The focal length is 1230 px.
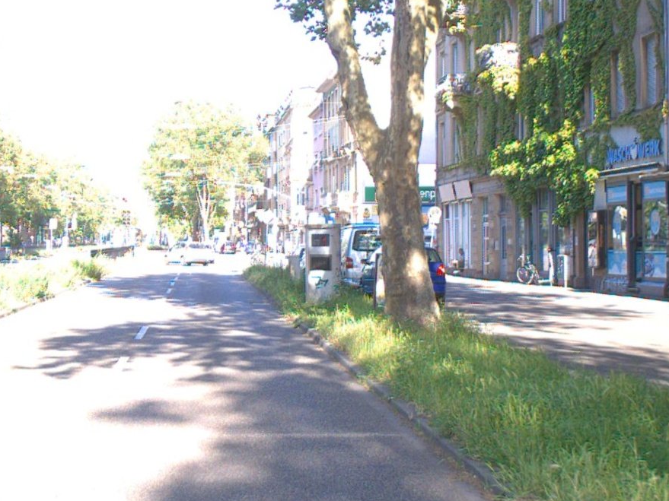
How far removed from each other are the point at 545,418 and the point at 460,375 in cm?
289

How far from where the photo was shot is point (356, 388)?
13.4m

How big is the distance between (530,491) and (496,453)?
95 centimetres

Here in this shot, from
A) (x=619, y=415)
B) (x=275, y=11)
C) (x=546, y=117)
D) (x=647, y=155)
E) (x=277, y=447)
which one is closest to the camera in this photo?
(x=619, y=415)

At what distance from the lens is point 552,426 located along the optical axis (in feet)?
27.5

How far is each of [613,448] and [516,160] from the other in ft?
132

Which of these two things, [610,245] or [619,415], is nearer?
[619,415]

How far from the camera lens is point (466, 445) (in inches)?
353

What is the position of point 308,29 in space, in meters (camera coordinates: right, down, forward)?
(-0.47, -3.78, 21.99)

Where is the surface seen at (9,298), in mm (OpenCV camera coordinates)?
(-7367, 1033, 27386)

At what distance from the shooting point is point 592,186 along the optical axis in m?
39.0

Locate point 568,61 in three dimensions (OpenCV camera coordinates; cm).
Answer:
(764, -592, 4112)

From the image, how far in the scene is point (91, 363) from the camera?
15481 millimetres

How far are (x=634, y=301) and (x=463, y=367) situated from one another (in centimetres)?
2044

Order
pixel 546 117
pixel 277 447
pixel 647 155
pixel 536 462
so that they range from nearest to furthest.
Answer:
pixel 536 462 < pixel 277 447 < pixel 647 155 < pixel 546 117

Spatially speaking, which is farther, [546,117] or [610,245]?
[546,117]

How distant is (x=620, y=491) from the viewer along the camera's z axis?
19.9 ft

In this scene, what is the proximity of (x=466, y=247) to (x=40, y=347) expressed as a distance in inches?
1586

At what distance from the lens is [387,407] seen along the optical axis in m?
11.9

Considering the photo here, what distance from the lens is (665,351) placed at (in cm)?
1884

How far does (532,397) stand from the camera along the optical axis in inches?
357

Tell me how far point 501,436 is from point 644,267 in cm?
2876

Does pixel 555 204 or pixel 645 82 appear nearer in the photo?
pixel 645 82
